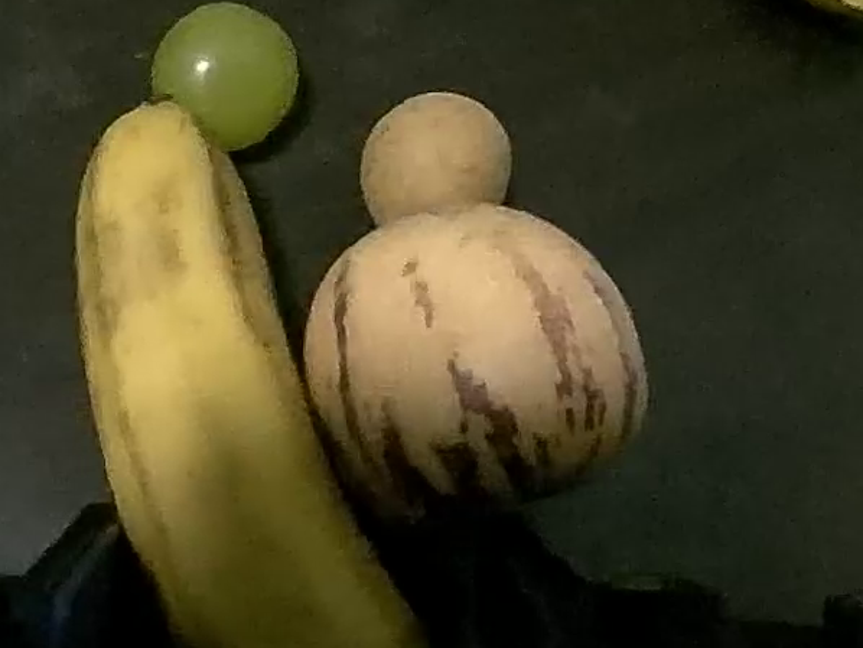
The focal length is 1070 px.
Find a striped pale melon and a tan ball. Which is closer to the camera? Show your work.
Striped pale melon: pixel (469, 375), depth: about 13.7 cm
Tan ball: pixel (433, 153), depth: about 18.0 cm
Comparison: 13.7 < 18.0
Closer: striped pale melon
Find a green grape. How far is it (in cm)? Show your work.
Location: (224, 69)
Edges: (170, 27), (288, 116)
Apparent span = sqrt((288 - 170)^2 + (116 - 27)^2) = 148 px
Actual span: about 2.7 cm
Distance from the camera = focal length * actual span / apparent span = 1070 * 2.7 / 148 = 19.5 cm
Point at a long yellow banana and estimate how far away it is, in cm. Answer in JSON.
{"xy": [217, 432], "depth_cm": 14.6}
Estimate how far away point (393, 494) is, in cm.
14.7
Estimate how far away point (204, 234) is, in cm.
16.0
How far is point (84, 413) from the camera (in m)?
0.179
